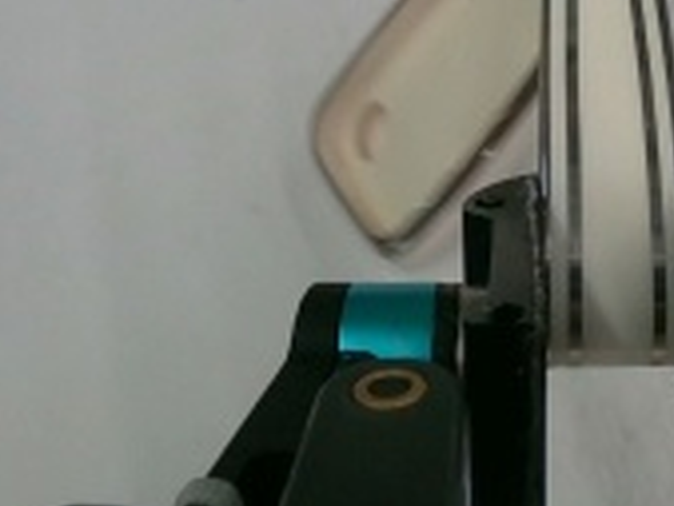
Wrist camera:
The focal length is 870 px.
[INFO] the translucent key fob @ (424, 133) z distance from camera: 19.6 centimeters
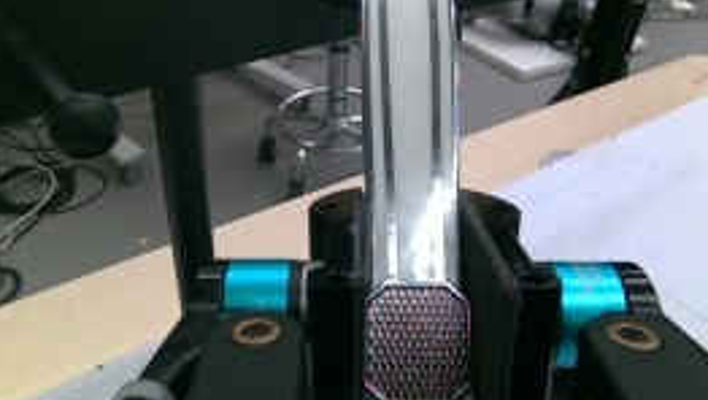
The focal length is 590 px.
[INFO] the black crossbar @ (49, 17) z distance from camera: 10.2 centimeters
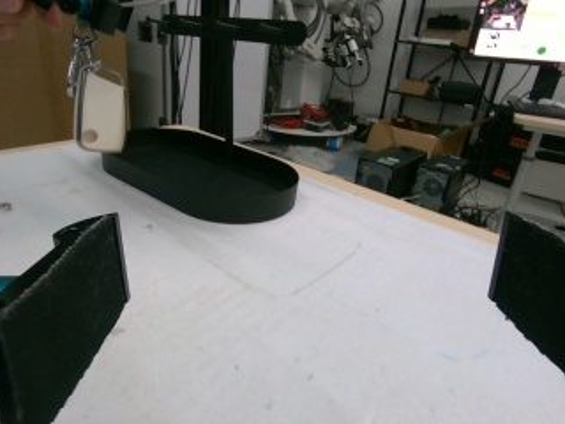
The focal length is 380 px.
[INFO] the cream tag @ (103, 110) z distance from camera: 31.1 centimeters
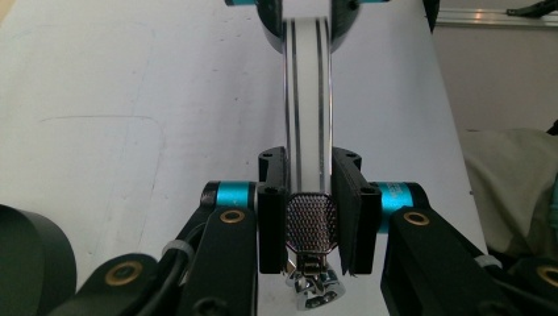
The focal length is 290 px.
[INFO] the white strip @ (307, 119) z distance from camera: 8.8 centimeters
